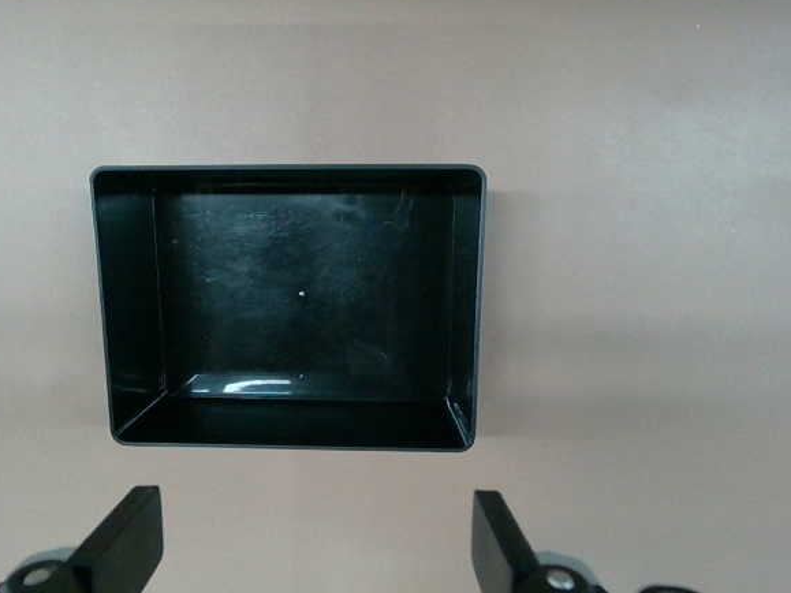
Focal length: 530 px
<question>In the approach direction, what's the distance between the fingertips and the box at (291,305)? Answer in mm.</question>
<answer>About 384 millimeters, forward only.</answer>
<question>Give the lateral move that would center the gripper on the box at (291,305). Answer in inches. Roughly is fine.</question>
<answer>Maybe 2 inches left.</answer>
